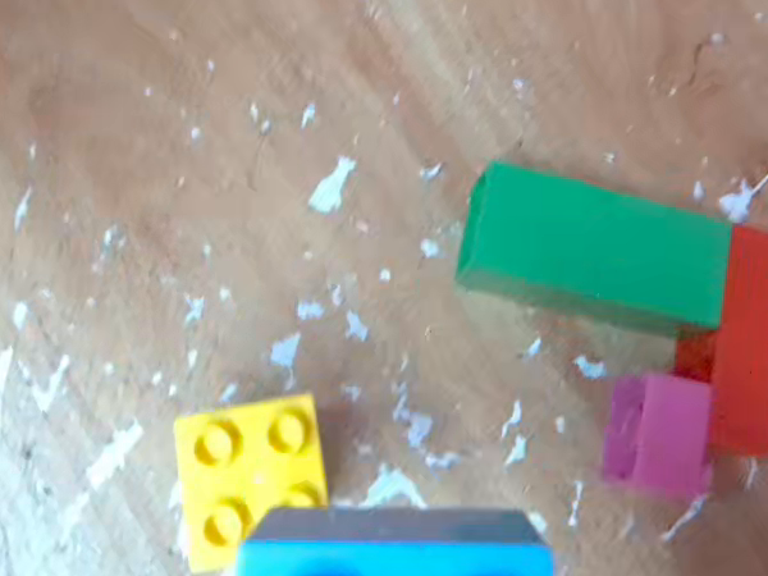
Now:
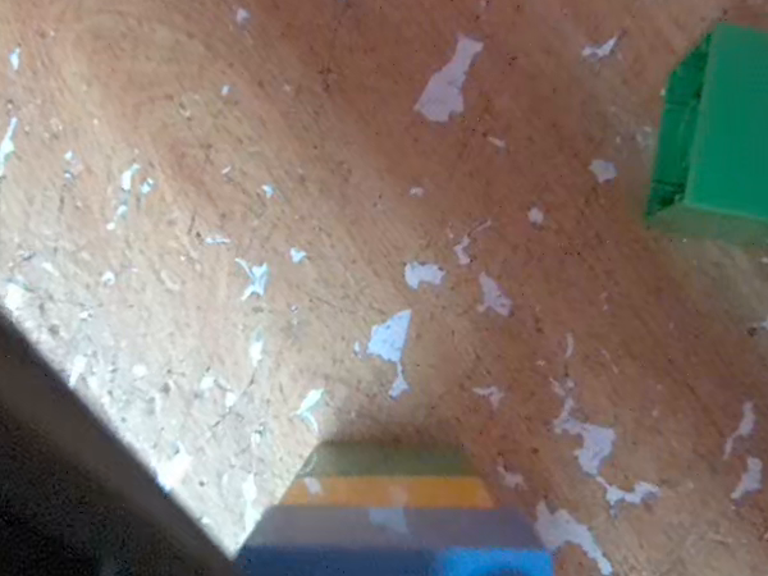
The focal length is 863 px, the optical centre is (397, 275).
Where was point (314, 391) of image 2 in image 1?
[231, 385]
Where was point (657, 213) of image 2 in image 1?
[462, 277]
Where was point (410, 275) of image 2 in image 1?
[300, 310]
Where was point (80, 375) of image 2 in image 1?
[65, 369]
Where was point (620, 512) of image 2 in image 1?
[433, 472]
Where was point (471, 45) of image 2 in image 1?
[347, 163]
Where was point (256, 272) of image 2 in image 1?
[196, 303]
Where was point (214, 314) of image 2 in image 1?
[165, 330]
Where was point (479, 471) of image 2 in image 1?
[341, 442]
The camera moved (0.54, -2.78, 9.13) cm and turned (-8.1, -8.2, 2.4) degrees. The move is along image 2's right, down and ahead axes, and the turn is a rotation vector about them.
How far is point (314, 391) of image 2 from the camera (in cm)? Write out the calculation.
In image 1: (231, 385)
Lens distortion: small, but non-square pixels can throw off triangulation
Depth by eye ≈ 18.3 cm
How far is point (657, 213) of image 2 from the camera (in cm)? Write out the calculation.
In image 1: (462, 277)
Lens distortion: small
Without the rotation = (462, 277) rotated by (8.1, 8.2, -2.4) degrees = (587, 147)
Shift in x = 587 - 657 = -70 px
Pixels from centre = 587 - 397 = 190 px
Depth = (focal length × move right - pixels from centre × move ahead) / shift = (863 × 0.54 - 190 × 9.13) / (-70) = (466.02 - 1734.7) / (-70) = -1268.68 / (-70) = 18.1 cm
